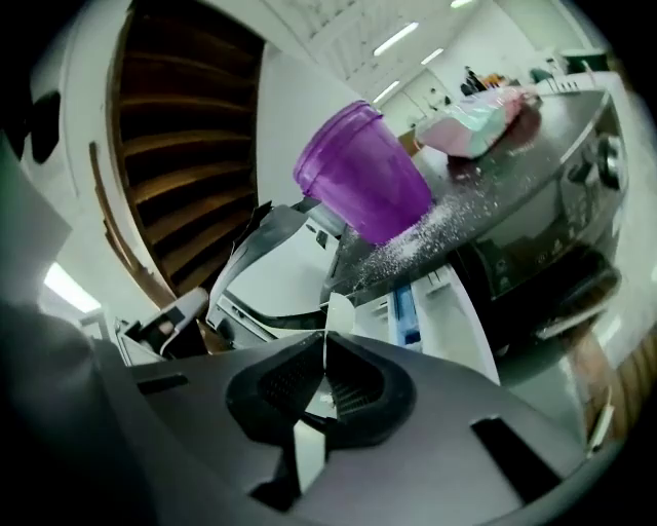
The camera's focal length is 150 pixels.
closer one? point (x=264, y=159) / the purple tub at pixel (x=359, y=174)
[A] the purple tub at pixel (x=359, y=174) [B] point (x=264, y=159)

A

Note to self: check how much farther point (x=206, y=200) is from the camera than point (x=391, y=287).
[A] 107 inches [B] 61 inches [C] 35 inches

C

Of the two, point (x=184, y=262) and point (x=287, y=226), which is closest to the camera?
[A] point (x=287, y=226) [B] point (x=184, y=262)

A

